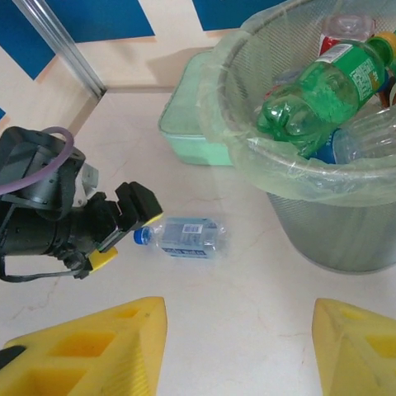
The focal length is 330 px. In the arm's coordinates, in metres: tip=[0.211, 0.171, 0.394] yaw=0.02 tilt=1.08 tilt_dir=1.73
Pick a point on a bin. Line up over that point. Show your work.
Bin: pixel (344, 235)
Spot straight below the gripper: (316, 393)
Offset right in the image ≈ 0.056 m
Offset up in the image ≈ 0.140 m
Image right, in the arm's axes = (cos(yaw), sin(yaw)) = (cos(0.02), sin(0.02)) = (1.000, 0.020)
Image up, in the arm's axes = (-sin(yaw), cos(yaw)) = (-0.020, 1.000)
Move = offset right · image right + offset up · image up = 0.056 · (1.000, 0.020) + 0.140 · (-0.020, 1.000) = (0.053, 0.141) m
Goal = tip + move = (0.211, 0.171) + (0.053, 0.141) = (0.264, 0.312) m
Length of the move = √(0.053² + 0.141²) = 0.151 m
Lined up before moving (within 0.02 m)? 0.151 ≥ 0.02, so no
